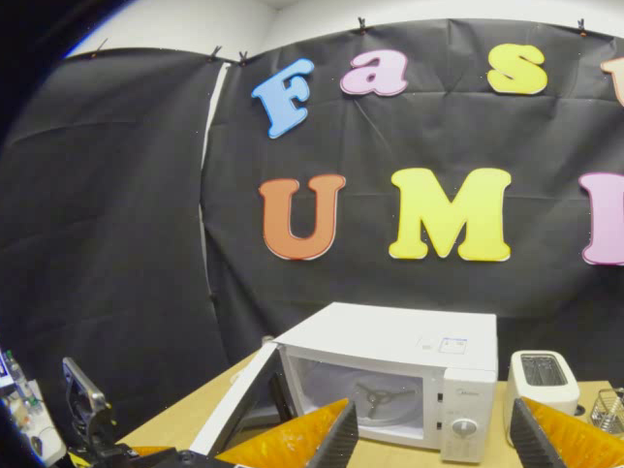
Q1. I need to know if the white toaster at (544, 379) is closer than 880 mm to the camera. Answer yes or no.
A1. Yes.

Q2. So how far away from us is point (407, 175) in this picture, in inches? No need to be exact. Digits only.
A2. 36

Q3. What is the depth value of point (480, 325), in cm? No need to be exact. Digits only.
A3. 52

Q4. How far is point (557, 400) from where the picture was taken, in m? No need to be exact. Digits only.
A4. 0.32

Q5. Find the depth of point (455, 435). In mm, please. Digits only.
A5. 353

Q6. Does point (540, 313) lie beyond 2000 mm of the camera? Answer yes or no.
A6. No.

